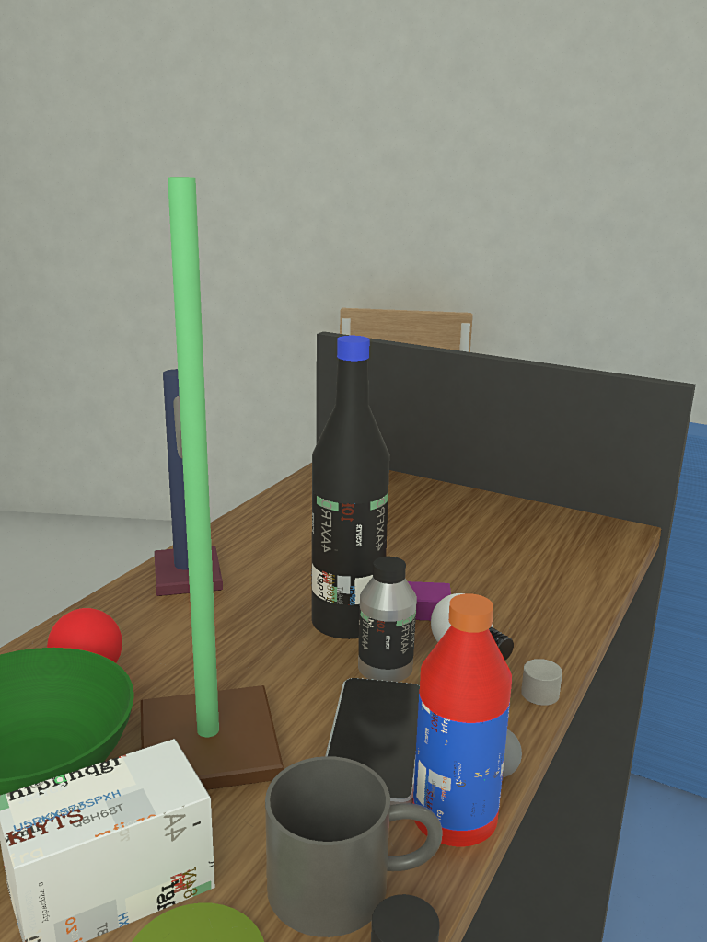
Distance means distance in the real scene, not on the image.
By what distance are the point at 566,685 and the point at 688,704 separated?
50.14 inches

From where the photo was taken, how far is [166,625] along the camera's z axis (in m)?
0.920

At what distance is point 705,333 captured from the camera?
2900 millimetres

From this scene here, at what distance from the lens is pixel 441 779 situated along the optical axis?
0.629m

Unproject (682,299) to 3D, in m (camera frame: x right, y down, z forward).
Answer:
(1.063, -0.555, 2.867)

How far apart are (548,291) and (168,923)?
259.4cm

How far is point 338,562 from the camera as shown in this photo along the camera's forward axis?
871mm

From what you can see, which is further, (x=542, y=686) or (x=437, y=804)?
(x=542, y=686)

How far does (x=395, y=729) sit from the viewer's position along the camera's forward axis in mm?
756

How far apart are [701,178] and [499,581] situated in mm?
2190

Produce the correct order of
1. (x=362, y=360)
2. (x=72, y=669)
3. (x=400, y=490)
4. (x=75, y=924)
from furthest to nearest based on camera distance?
1. (x=400, y=490)
2. (x=362, y=360)
3. (x=72, y=669)
4. (x=75, y=924)

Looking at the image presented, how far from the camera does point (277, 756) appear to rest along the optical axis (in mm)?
711

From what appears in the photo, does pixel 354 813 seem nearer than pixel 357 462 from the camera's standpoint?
Yes

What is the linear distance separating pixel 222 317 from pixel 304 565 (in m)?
2.111

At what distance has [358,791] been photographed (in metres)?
0.620

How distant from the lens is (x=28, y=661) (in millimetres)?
764

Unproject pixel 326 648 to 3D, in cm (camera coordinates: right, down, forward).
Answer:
(-2.7, 17.7, 88.6)
